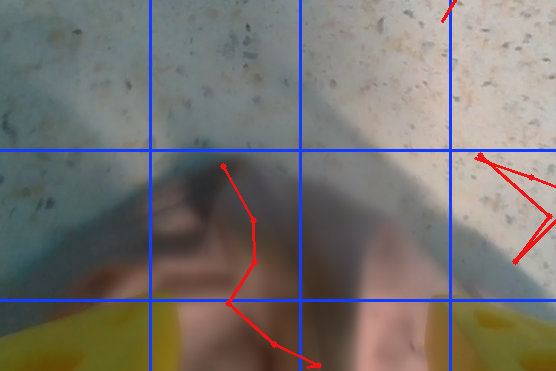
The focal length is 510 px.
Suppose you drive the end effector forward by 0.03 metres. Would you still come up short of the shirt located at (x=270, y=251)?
no
